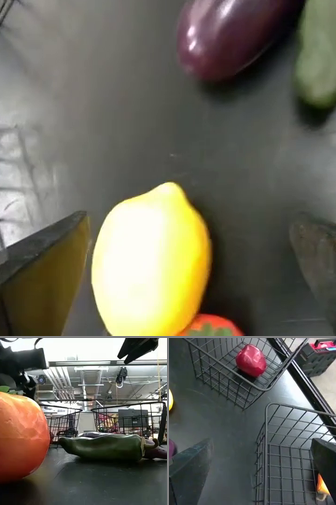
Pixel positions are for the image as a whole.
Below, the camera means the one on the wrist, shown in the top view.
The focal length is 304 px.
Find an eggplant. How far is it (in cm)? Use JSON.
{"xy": [229, 36], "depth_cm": 13.2}
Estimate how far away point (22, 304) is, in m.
0.07
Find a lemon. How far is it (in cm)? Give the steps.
Pixel: (151, 257)
Opposite edges: (94, 295), (211, 256)
Span in pixels = √((211 - 94)² + (295 - 256)²) = 123 px
Real span ≈ 5.3 cm
Distance = focal length · real span / span in pixels = 304 · 5.3 / 123 = 13.1 cm
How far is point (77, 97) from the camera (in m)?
0.20
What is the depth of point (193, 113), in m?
0.17
